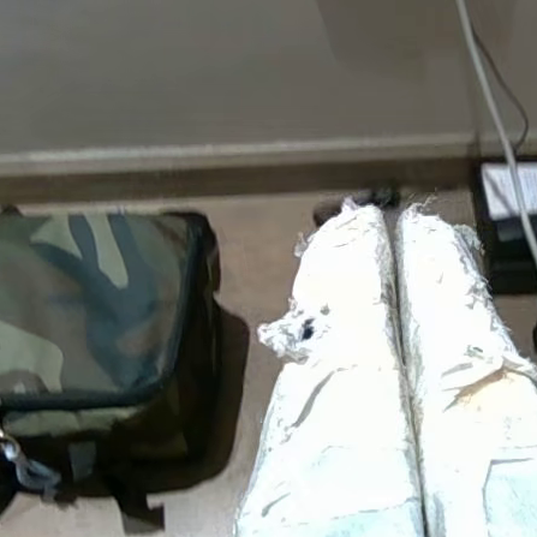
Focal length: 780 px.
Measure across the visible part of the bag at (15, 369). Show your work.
Actual size ≈ 27.6 cm
Edges: (12, 496), (20, 214)
Apparent size = √((20 - 12)² + (496 - 214)²) = 282 px
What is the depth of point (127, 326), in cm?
67.5
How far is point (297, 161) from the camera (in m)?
0.93
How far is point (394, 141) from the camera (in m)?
0.92
